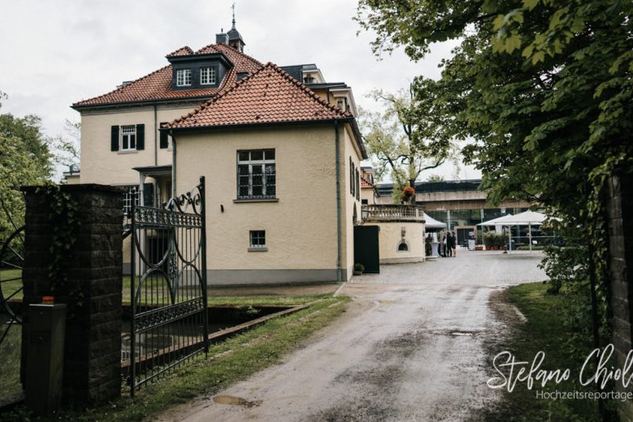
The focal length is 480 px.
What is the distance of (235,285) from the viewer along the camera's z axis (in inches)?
703

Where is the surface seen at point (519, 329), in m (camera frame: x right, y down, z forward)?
(3.46, 2.03, 8.47)

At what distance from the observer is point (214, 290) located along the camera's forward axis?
16811mm

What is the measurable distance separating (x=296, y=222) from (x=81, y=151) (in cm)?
1596

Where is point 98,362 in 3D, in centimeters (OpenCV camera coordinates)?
(-217, 151, 476)

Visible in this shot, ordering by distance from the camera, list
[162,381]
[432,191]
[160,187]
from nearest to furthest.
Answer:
[162,381], [160,187], [432,191]

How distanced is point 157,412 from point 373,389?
7.65 feet

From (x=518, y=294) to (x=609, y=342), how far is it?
8.12 metres

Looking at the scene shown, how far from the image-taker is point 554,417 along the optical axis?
4.46 metres

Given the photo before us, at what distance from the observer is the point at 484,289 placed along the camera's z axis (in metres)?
15.0

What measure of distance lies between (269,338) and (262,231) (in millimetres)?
10290

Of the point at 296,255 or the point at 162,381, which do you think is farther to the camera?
the point at 296,255

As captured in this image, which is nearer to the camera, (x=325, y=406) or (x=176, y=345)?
(x=325, y=406)

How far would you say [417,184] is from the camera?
225 ft

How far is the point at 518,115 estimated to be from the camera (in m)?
6.82

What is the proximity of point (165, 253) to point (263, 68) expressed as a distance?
616 inches

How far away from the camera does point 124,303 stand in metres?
12.6

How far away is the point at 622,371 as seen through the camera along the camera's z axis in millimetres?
3743

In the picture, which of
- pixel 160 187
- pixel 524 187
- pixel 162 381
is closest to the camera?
pixel 162 381

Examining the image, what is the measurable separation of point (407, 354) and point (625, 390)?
355 centimetres

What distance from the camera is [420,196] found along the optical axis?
59302 millimetres

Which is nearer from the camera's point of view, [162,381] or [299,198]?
[162,381]

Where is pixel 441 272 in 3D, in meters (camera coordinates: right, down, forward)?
(5.54, 2.71, 21.81)
